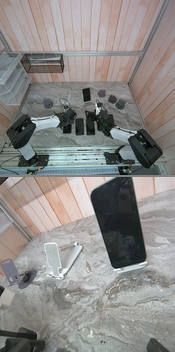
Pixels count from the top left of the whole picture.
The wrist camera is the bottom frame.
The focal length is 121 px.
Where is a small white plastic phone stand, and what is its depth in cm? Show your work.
Location: (129, 268)
Endpoints: (115, 272), (147, 263)
Span in the image = sqrt((147 - 115)**2 + (272 - 263)**2) = 33 px
True span ~ 6.6 cm
Depth = focal length * true span / span in the image = 121 * 6.6 / 33 = 24.2 cm
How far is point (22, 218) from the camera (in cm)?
70.6
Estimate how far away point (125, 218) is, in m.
0.21
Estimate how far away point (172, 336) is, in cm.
16.8
